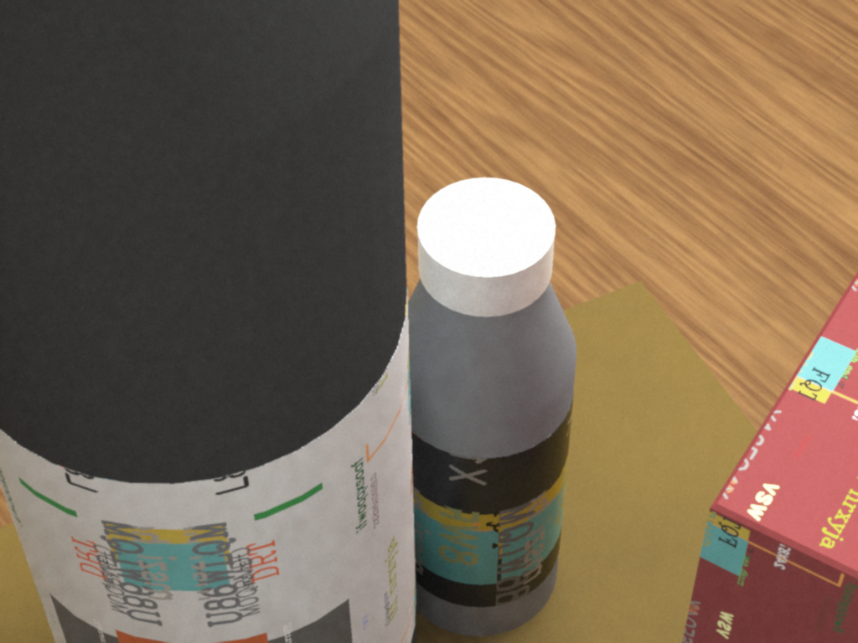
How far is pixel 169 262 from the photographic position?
0.258 m

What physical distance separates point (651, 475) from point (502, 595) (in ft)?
0.237

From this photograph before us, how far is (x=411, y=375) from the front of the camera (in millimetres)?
387

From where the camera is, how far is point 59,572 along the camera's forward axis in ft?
1.113

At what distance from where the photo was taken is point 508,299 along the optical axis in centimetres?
36.3

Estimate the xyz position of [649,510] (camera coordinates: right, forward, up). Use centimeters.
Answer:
(6.3, 48.2, -5.4)

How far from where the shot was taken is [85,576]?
1.091ft

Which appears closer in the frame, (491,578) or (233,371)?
(233,371)

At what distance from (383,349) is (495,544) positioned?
4.89 inches

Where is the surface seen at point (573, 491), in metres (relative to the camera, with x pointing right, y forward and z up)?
(0.042, 0.487, -0.049)

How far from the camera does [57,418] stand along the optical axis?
29.1 centimetres

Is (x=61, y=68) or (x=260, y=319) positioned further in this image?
(x=260, y=319)

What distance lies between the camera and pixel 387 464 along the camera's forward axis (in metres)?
0.338

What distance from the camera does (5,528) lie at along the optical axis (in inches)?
18.90

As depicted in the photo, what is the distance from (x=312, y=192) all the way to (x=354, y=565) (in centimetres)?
11.0

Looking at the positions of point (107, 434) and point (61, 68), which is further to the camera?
point (107, 434)

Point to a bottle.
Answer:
[488,408]

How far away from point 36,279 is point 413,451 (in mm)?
159
